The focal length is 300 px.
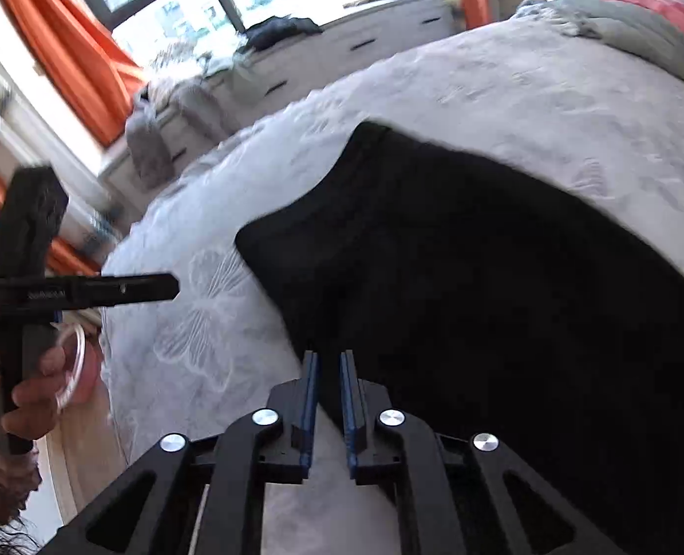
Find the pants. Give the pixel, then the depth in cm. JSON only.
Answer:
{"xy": [502, 275], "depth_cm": 15.9}

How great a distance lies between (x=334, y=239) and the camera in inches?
8.19

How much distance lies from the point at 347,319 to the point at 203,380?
0.357ft

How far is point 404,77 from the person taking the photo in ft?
1.045

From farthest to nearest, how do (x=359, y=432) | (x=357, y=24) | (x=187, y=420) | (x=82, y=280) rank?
1. (x=357, y=24)
2. (x=187, y=420)
3. (x=82, y=280)
4. (x=359, y=432)

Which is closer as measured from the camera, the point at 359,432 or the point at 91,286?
the point at 359,432

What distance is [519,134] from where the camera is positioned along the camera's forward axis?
21.9cm

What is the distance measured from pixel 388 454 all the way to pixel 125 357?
0.258 meters

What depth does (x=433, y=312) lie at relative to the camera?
162mm

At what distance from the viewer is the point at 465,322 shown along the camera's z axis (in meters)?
0.154

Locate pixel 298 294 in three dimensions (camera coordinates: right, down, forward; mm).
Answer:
(-28, 11, 192)

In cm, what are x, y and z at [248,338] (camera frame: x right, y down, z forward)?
(-6.2, 4.1, 19.2)

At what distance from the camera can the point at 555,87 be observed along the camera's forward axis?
0.247m

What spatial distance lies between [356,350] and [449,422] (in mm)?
65

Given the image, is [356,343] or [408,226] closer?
[356,343]

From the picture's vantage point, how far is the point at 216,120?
3.104 feet

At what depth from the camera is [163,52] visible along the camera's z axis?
4.152 feet

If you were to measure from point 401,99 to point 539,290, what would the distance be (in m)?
0.251
